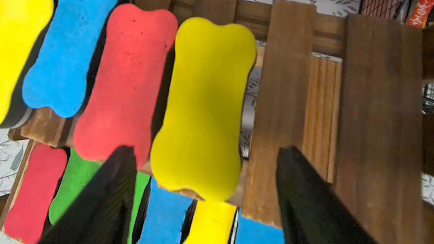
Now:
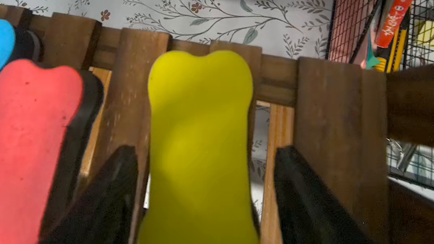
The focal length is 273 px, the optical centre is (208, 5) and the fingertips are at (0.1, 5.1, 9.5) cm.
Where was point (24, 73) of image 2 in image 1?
[131, 13]
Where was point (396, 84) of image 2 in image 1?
[431, 34]
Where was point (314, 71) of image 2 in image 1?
[361, 25]
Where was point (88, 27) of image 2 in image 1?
out of view
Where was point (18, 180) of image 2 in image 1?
[132, 89]
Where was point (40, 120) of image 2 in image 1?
[146, 47]
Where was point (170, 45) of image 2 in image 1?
[238, 2]
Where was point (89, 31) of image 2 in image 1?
out of view
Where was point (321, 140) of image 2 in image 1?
[366, 78]
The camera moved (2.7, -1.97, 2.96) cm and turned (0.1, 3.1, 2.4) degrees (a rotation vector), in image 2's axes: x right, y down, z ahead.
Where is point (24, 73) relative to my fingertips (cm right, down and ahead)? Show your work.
In image 1: (131, 13)
Lens distortion: small
With the camera's turn undone = (131, 13) rotated by (-0.1, -3.1, -2.4) degrees = (115, 17)
Shift in x = 115 − 24 = 91 px
Pixels from centre = 115 − 208 = -93 px
Depth = (focal length × move right − pixels from centre × move ahead) ÷ shift = (273 × 2.7 − (-93) × 2.96) ÷ 91 = (737.1 − (-275.28)) ÷ 91 = 1012.38 ÷ 91 = 11.1 cm
Right of the camera ≈ -7.5 cm
Down from the camera ≈ 2.6 cm
Offset = (right, down, depth) − fingertips = (-7.5, 2.6, 11.1) − (0.1, 5.1, 9.5) = (-7.6, -2.5, 1.6) cm
Between the fingers? no
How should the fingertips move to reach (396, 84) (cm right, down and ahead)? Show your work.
In image 1: (431, 34)
Lens distortion: small
With the camera's turn undone = (431, 34) rotated by (-0.1, -3.1, -2.4) degrees = (408, 25)
Shift in y = 25 − 84 = -59 px
Pixels from centre = 25 − 5 = 20 px
Depth = (focal length × move down − pixels from centre × move ahead) ÷ shift = (273 × (-1.97) − 20 × 2.96) ÷ (-59) = (-537.81 − 59.2) ÷ (-59) = -597.01 ÷ (-59) = 10.1 cm
Right of the camera = (x − centre x) × depth ÷ focal length = (396 − 208) × 10.1 ÷ 273 = 7.0 cm
Down from the camera = (y − centre y) × depth ÷ focal length = (84 − 5) × 10.1 ÷ 273 = 2.9 cm
Offset = (right, down, depth) − fingertips = (7.0, 2.9, 10.1) − (0.1, 5.1, 9.5) = (6.9, -2.2, 0.6) cm
Between the fingers? no
